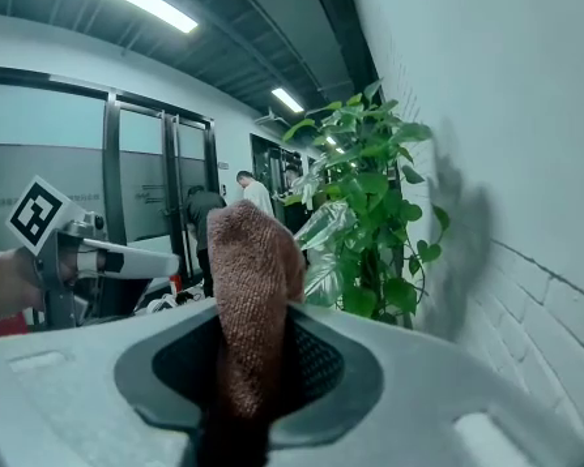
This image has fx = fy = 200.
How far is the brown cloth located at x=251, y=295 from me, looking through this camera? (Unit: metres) The depth is 0.088 m.
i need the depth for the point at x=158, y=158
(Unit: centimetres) About 202.7 cm.
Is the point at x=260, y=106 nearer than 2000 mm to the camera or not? no
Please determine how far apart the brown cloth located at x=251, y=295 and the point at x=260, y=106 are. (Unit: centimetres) About 478.2 cm apart.
